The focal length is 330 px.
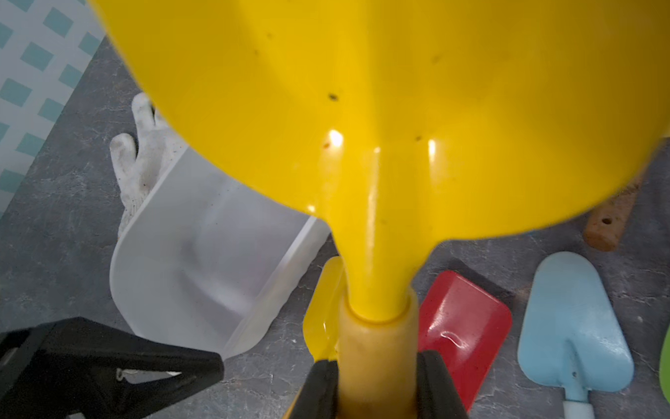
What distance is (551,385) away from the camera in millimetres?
234

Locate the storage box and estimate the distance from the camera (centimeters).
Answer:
(214,262), 37.9 centimeters

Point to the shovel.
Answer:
[370, 62]

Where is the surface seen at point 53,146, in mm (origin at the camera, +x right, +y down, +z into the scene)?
(-414, -90, 547)

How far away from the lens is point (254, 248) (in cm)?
36.5

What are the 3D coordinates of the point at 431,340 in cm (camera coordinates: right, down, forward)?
(8.1, 10.1, 27.3)

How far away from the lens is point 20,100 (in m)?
0.564

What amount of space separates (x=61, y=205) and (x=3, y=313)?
14.0 cm

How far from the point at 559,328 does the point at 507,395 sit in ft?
0.206

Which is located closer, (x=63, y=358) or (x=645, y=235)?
(x=63, y=358)

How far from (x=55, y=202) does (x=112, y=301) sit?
19.0cm

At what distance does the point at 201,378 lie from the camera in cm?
20.8

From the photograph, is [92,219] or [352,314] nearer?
[352,314]

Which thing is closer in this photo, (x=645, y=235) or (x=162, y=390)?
(x=162, y=390)

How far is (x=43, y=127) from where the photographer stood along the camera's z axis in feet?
1.961

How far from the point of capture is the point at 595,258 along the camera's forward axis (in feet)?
0.805

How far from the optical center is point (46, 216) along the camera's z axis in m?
0.509

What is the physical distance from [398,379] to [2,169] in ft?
2.385

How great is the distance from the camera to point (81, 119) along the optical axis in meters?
0.540
